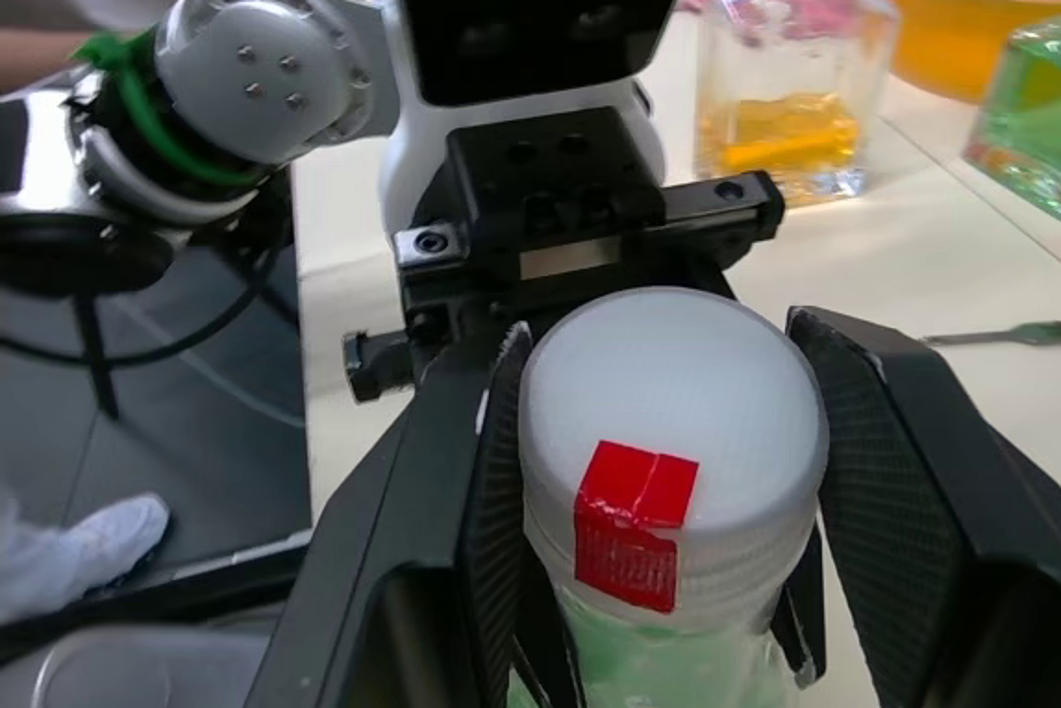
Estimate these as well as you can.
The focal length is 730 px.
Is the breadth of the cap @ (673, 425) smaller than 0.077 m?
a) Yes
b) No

a

